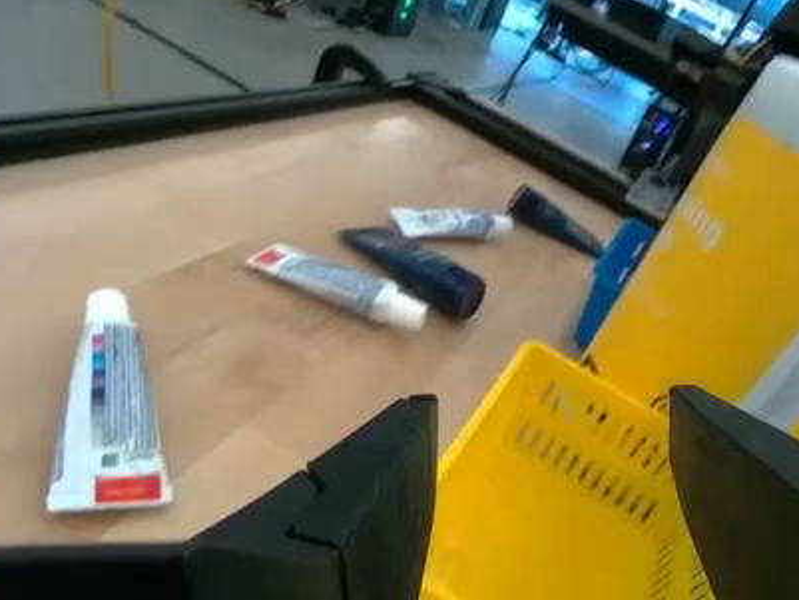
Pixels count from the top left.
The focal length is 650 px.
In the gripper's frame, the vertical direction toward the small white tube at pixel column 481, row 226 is down.
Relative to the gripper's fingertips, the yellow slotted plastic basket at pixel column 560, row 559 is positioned 2.1 centimetres right, 14.8 centimetres down and 12.8 centimetres forward.
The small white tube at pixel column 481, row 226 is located 39.9 centimetres from the end effector's fingertips.
